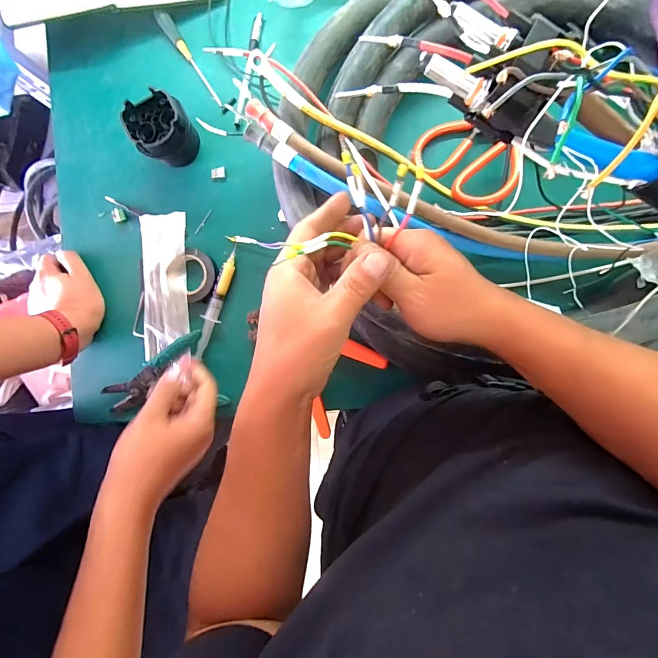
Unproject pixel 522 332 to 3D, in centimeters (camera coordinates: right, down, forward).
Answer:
(12.8, 0.1, 25.5)

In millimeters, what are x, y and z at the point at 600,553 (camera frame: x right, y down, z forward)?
(134, 111, 195)

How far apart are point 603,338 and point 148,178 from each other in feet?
1.808

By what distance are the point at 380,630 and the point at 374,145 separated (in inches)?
16.68

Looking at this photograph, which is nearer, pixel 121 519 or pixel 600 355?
pixel 600 355

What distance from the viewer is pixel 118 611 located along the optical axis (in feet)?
0.963

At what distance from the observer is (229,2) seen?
0.494 metres

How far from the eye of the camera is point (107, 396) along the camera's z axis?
52.2cm

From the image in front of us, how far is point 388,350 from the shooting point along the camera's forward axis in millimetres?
463

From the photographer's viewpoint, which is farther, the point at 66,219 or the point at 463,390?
the point at 66,219

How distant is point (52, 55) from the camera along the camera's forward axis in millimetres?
518

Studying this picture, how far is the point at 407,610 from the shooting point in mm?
194

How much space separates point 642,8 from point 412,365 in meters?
0.449

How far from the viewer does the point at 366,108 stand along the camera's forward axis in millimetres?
434

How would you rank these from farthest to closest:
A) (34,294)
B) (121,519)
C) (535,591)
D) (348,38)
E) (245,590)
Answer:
(34,294) > (348,38) > (121,519) > (245,590) > (535,591)

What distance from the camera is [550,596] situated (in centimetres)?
17.9

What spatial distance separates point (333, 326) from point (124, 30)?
56.2 centimetres

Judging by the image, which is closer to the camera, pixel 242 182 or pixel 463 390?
pixel 463 390

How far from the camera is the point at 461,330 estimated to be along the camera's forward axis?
264 mm

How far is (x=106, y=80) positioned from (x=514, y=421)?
0.662 m

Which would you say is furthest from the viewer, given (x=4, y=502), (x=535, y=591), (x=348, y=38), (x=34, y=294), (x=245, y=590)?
(x=34, y=294)

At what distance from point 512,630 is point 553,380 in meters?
0.154

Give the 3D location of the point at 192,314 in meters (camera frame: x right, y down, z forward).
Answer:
(-0.182, -0.021, 0.498)
